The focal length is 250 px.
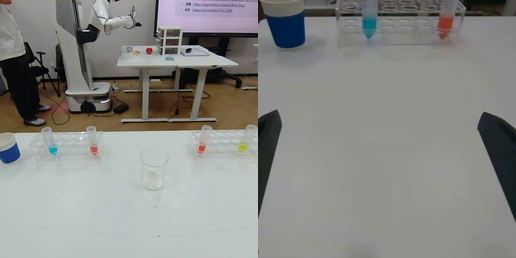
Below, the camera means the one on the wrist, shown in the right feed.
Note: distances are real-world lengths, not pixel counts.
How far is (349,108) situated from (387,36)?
0.245 metres

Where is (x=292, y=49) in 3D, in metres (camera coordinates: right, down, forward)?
(-0.182, -0.154, 0.471)

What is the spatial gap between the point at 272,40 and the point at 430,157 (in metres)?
0.410

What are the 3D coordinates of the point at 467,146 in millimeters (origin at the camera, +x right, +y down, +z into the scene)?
(95, 21, 314)

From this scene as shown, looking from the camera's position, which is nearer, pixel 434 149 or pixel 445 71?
pixel 434 149

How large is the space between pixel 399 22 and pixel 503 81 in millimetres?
251

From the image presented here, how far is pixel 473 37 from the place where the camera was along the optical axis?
55.5 centimetres

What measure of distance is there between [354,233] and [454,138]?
0.172 metres

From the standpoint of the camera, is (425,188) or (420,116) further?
(420,116)

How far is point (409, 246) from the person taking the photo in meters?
0.221

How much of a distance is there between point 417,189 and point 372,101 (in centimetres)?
15.6

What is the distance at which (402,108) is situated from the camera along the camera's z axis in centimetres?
36.1

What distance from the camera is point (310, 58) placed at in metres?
0.452

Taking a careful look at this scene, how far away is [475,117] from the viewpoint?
35.7 cm

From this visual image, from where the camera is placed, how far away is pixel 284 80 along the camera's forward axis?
1.295 feet

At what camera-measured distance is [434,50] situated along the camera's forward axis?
0.498 m

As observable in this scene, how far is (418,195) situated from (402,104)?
149mm

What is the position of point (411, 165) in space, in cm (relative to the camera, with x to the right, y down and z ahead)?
(2.7, 4.1, 28.7)

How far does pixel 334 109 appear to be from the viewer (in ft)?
1.140

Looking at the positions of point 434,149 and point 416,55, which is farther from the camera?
point 416,55

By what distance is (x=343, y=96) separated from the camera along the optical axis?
37.2 centimetres

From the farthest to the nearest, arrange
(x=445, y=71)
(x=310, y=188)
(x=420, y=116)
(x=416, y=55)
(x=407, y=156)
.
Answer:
(x=416, y=55) → (x=445, y=71) → (x=420, y=116) → (x=407, y=156) → (x=310, y=188)

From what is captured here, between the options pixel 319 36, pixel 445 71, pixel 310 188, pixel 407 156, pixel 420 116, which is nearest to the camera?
pixel 310 188
